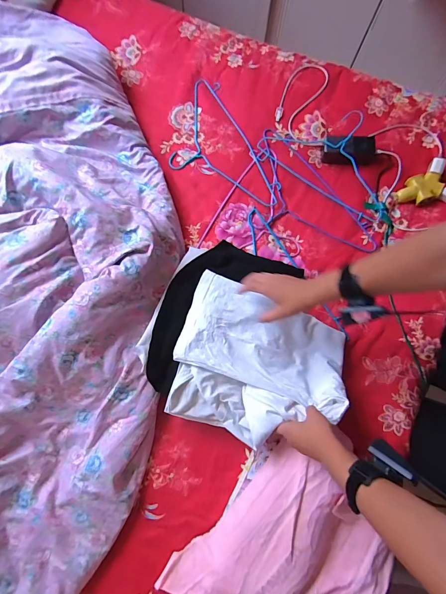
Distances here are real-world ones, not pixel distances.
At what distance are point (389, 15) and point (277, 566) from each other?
163.6cm

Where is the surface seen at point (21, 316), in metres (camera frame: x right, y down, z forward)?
(-0.419, 0.041, 0.666)

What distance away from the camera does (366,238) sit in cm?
80.8

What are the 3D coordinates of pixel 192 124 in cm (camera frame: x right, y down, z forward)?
(-8.3, -47.9, 88.6)

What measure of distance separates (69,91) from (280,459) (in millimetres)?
968

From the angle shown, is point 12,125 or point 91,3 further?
point 91,3

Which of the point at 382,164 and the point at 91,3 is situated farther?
the point at 91,3

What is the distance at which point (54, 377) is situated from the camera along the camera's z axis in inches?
25.86

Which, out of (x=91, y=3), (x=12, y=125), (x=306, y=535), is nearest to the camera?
(x=306, y=535)

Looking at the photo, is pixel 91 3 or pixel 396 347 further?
pixel 91 3

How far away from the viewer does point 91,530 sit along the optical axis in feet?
2.159

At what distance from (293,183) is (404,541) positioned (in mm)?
753

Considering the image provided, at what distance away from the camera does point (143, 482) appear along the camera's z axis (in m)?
0.685

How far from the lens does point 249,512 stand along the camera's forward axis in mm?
638

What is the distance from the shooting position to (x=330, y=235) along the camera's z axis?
81.8 cm

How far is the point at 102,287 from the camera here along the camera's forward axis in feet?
2.089

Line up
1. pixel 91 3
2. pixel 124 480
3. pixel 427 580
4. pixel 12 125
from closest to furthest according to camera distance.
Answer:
1. pixel 427 580
2. pixel 124 480
3. pixel 12 125
4. pixel 91 3

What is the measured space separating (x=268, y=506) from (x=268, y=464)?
74 mm

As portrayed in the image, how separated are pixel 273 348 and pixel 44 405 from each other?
1.630 ft

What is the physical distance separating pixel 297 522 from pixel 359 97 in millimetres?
1040

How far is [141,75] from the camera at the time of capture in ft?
2.987

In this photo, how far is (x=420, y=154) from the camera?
0.847 metres

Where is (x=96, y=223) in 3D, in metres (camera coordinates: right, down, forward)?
(-0.265, -0.154, 0.672)
